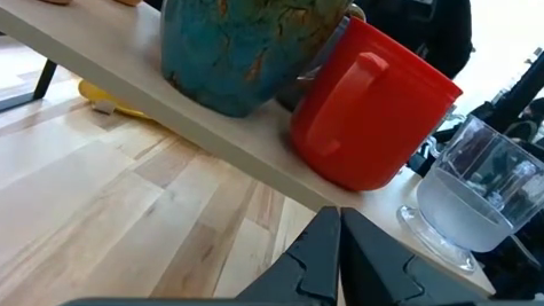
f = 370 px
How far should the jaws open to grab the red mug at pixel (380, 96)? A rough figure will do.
That'd be about 8 centimetres.
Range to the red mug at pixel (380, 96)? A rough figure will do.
About 21 centimetres.
